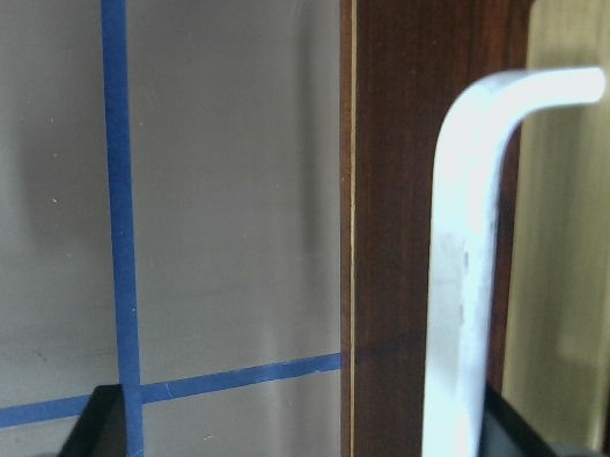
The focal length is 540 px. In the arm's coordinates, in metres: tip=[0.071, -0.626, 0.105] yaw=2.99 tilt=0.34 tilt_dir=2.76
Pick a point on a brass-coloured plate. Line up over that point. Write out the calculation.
Brass-coloured plate: at (564, 212)
Going straight down, the gripper lands at: (197, 281)
Error right in the image ~ 0.066 m
Error up in the image ~ 0.056 m
Image right, in the arm's axes = (cos(yaw), sin(yaw)) = (cos(2.99), sin(2.99)) = (-0.989, 0.151)
Image up, in the arm's axes = (-sin(yaw), cos(yaw)) = (-0.151, -0.989)
Move = error right * image right + error up * image up = 0.066 * (-0.989, 0.151) + 0.056 * (-0.151, -0.989) = (-0.074, -0.045) m
Target = tip + move = (0.071, -0.626) + (-0.074, -0.045) = (-0.003, -0.671) m
Distance to move = sqrt((-0.074)**2 + (-0.045)**2) = 0.087 m
Lined up before the move (within 0.02 m)? 0.087 >= 0.02, so no
